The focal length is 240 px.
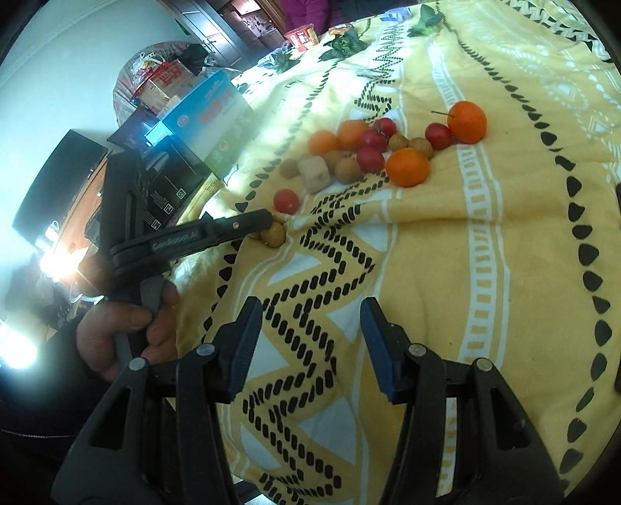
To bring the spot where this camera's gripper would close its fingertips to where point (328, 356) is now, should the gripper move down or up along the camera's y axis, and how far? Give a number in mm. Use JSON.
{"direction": "down", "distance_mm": 23}

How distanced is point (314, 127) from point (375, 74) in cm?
16.7

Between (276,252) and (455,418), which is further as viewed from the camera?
(276,252)

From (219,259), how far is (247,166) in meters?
0.149

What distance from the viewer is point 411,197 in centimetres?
15.0

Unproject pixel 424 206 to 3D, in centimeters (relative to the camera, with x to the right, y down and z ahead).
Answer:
(7.8, -2.7, 14.3)

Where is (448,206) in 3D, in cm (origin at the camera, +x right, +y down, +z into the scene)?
(9.2, -2.6, 13.4)

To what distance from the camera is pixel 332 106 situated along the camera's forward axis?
1.074 ft

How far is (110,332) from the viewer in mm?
117

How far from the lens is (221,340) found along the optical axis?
3.27 inches

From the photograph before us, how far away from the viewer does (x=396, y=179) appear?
7.15 inches

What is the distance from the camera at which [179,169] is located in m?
0.305

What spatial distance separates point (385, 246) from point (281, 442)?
14.7 centimetres

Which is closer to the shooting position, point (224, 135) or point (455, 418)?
point (455, 418)

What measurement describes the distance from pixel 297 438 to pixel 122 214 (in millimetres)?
185

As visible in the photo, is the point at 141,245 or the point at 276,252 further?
the point at 276,252

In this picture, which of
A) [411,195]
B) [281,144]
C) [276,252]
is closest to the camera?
[411,195]

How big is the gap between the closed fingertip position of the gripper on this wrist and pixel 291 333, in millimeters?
26

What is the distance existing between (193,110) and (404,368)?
1.371ft

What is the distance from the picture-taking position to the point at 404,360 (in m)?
0.071

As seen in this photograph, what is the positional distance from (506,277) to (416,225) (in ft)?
0.239

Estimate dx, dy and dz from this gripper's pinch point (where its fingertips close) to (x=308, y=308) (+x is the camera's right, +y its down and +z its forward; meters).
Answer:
(0.000, 0.004, 0.024)

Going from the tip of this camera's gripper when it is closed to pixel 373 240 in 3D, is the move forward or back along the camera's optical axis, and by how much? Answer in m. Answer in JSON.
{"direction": "forward", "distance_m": 0.042}

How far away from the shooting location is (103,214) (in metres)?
0.123

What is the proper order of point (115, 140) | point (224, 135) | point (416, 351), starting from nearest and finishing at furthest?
point (416, 351) < point (224, 135) < point (115, 140)

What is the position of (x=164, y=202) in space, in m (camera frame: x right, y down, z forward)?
(-0.208, -0.066, 0.300)

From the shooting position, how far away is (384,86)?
0.259 metres
